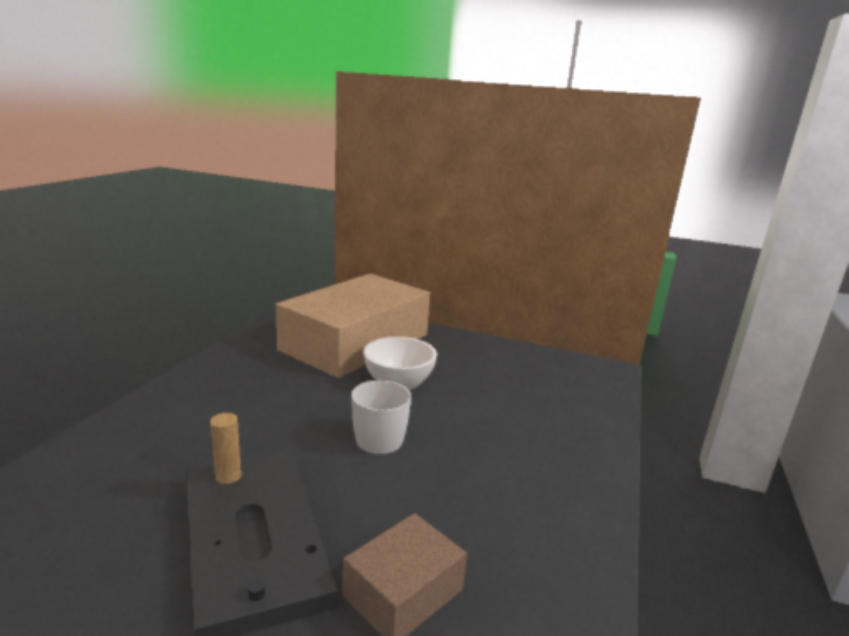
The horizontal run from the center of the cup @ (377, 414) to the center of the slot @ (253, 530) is 8 in.
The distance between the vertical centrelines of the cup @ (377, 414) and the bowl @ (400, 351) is 5 in.
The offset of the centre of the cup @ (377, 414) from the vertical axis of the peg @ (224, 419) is 7 in.
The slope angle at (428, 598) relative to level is 90°.
